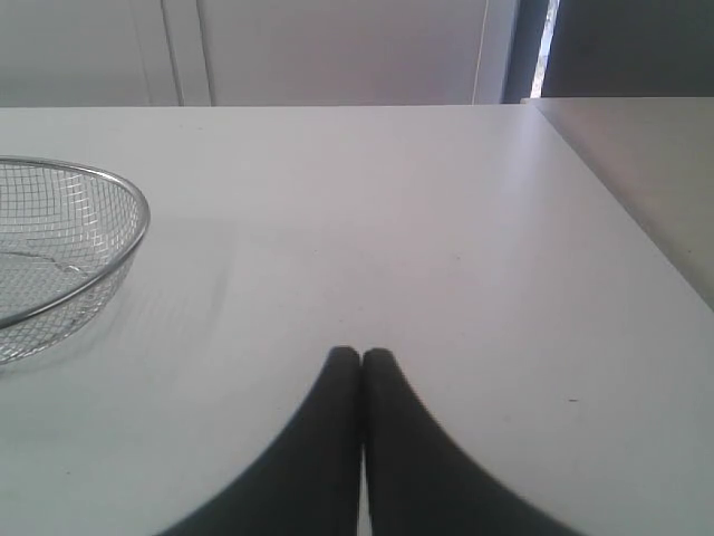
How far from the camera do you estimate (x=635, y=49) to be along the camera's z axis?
0.916m

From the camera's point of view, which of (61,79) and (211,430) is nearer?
(211,430)

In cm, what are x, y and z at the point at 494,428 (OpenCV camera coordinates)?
(7.7, 10.3, 30.8)

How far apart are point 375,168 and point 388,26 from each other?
60.1cm

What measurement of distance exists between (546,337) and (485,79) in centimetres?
88.6

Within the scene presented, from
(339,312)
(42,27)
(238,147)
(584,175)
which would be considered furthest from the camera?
(42,27)

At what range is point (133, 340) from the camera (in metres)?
0.363

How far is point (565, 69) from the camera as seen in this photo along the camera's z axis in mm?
1052

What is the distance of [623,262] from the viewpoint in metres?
0.437

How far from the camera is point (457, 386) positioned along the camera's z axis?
1.089ft

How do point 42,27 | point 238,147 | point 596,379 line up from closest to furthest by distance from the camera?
1. point 596,379
2. point 238,147
3. point 42,27

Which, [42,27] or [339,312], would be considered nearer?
[339,312]

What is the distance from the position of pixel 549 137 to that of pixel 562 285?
0.916 feet

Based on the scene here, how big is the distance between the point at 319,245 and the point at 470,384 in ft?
0.581

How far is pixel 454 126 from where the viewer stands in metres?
0.661

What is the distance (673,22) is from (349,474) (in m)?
0.991

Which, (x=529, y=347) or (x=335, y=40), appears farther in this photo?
(x=335, y=40)

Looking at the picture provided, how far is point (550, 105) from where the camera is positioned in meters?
0.730

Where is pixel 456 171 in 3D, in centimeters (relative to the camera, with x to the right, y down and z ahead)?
(10.3, -7.4, 56.5)

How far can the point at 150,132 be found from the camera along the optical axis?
0.638 m

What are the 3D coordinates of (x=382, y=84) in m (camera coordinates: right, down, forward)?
(0.053, -0.325, 1.126)

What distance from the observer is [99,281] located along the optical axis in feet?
1.031

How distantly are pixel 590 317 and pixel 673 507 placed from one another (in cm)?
13.8
